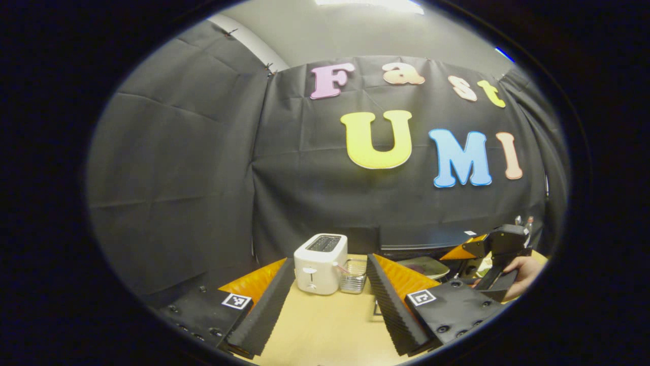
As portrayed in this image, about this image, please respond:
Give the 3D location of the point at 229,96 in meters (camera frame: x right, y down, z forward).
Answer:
(-0.567, -0.601, 0.696)

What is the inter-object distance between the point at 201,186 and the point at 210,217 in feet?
0.531

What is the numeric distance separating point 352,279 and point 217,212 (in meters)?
0.648

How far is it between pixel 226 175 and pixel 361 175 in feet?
2.159

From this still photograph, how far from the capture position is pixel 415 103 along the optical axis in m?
0.671

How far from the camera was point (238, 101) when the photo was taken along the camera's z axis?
768mm

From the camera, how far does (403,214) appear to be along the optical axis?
26.26 inches

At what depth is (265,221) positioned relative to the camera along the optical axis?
0.870 m

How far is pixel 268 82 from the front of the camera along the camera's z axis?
3.294ft

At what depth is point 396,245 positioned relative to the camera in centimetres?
37.9

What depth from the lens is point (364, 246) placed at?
0.717 m

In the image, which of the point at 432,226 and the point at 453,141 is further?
the point at 453,141

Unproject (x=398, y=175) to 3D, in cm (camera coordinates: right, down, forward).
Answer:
(33.2, -5.6, 68.4)

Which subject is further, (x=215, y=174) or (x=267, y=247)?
(x=267, y=247)

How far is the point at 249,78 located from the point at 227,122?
0.506 meters

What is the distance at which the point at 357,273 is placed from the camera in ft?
1.347

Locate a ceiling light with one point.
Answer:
(375,0)
